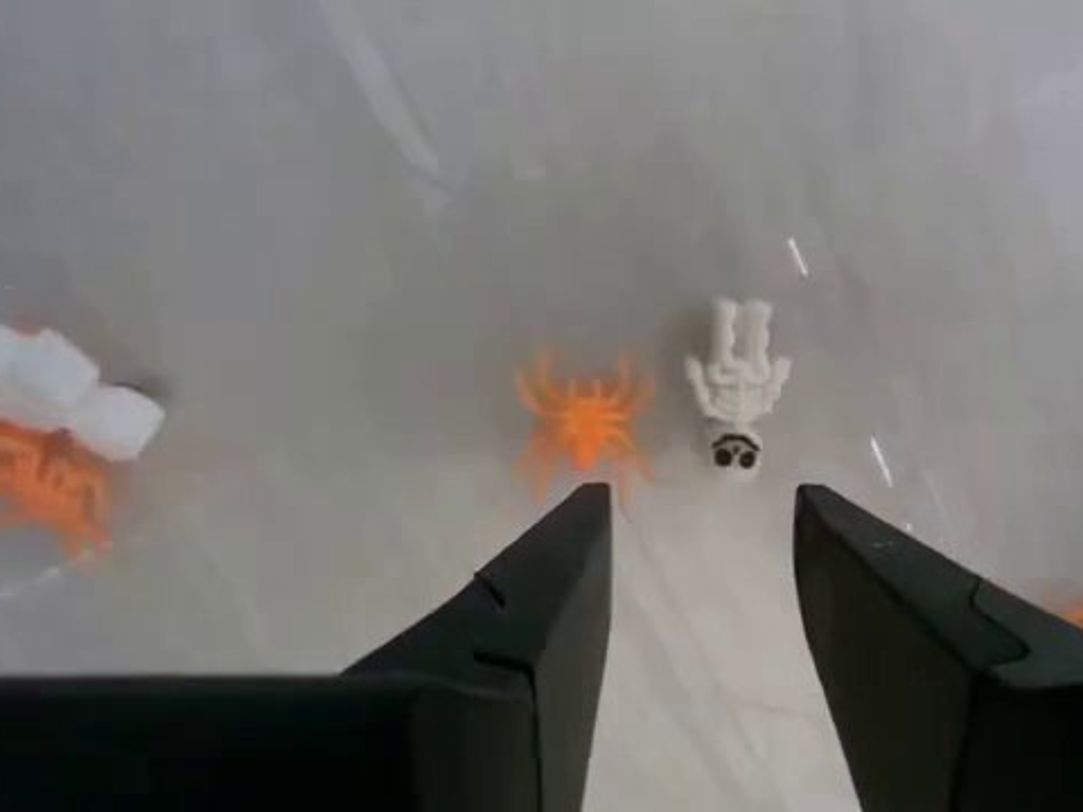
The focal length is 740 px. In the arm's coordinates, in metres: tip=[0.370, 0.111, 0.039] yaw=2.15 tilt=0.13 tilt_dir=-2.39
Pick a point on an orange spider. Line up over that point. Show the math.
Orange spider: pixel (580, 429)
Spot straight below the gripper: (708, 462)
Error right in the picture ≈ -0.026 m
Error up in the picture ≈ 0.005 m
Picture right, in the arm's axes = (cos(yaw), sin(yaw)) = (cos(2.15), sin(2.15)) = (-0.547, 0.837)
Picture up, in the arm's axes = (-sin(yaw), cos(yaw)) = (-0.837, -0.547)
Move = error right * picture right + error up * picture up = -0.026 * (-0.547, 0.837) + 0.005 * (-0.837, -0.547) = (0.010, -0.024) m
New position = tip + move = (0.370, 0.111) + (0.010, -0.024) = (0.380, 0.087) m
Distance to move = sqrt(0.010^2 + (-0.024)^2) = 0.026 m
Lined up before the move (within 0.02 m)? 0.026 >= 0.02, so no
